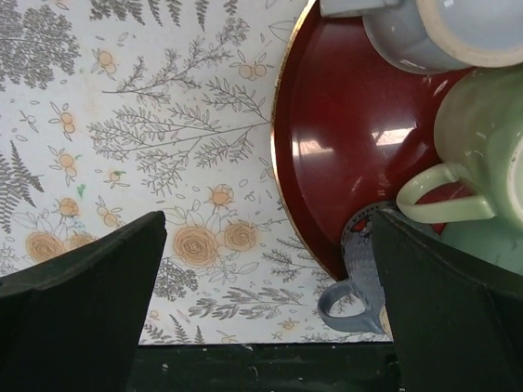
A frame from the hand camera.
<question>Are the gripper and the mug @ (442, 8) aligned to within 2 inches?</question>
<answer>no</answer>
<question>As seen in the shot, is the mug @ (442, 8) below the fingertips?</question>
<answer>no</answer>
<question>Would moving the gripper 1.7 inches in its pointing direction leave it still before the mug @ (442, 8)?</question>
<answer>yes</answer>
